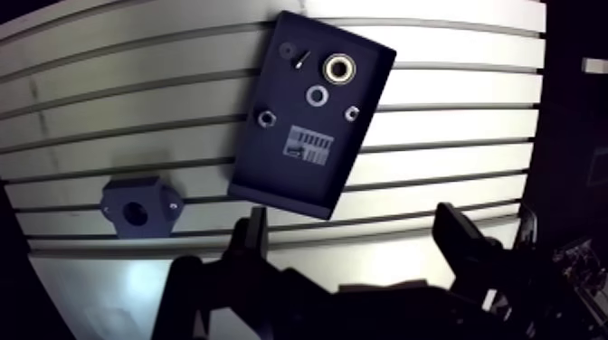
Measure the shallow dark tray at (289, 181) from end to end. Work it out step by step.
Actual size ~ 20.7 cm
Edges: (279, 207), (339, 29)
Size in the image = sqrt((339 - 279)**2 + (207 - 29)**2) = 188 px
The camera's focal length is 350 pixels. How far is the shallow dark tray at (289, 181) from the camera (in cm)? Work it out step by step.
Distance = focal length * actual size / size in the image = 350 * 20.7 / 188 = 38.5 cm
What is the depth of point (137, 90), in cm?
36.6
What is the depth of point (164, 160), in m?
0.399
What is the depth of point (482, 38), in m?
0.350
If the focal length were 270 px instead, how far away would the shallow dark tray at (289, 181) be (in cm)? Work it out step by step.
Distance = focal length * actual size / size in the image = 270 * 20.7 / 188 = 29.7 cm
